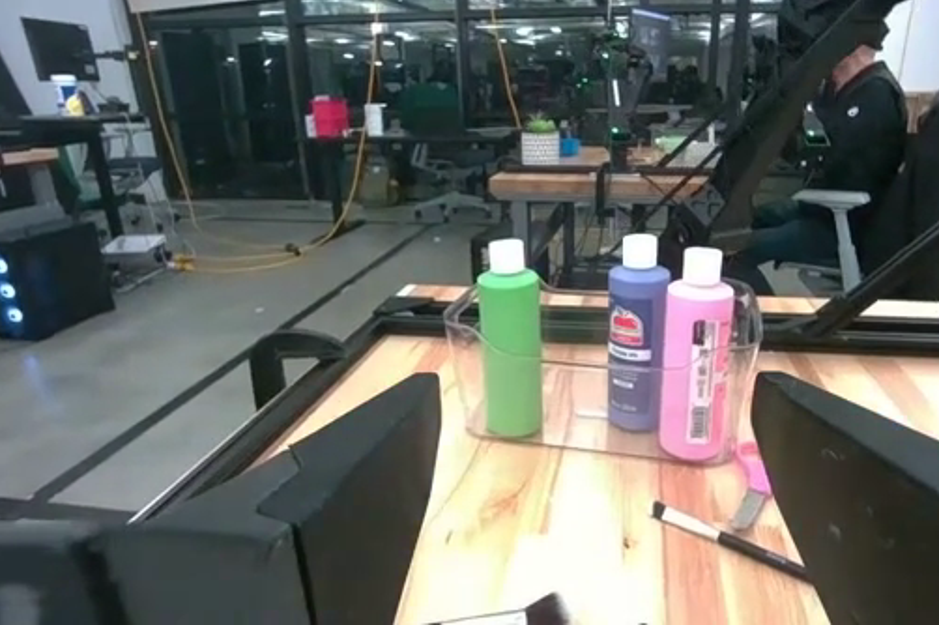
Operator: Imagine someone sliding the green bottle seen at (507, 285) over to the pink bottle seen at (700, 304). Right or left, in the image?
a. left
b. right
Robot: b
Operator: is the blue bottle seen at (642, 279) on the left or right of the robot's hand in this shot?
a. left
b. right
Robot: b
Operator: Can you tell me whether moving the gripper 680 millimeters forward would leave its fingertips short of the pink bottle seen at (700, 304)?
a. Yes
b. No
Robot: b
